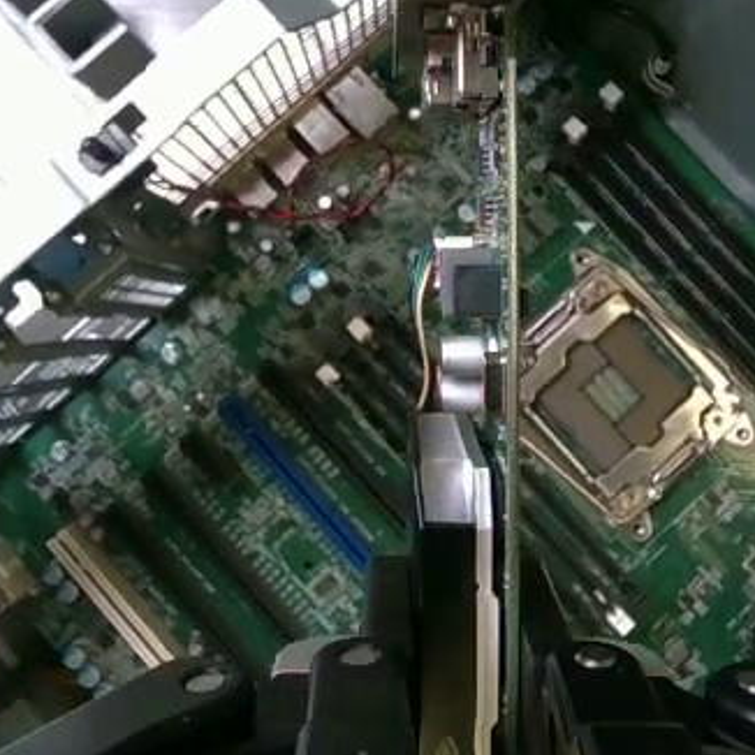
Width of the CPU socket near (626, 397) please. Give it in cm.
8.3 cm
What's the distance to the CPU socket near (626, 397) from the camera position in cm?
36.1 cm
